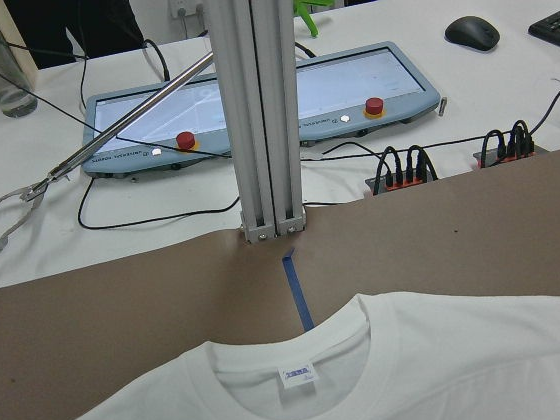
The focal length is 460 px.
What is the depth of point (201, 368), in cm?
41.4
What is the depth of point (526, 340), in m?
0.41
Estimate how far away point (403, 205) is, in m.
0.53
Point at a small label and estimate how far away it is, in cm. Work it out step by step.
Location: (302, 374)
Opposite edges: (281, 379), (314, 370)
Apparent size = sqrt((314 - 281)^2 + (379 - 370)^2) = 34 px
Actual size: about 2.9 cm
Depth = focal length * actual size / apparent size = 460 * 2.9 / 34 = 39.2 cm
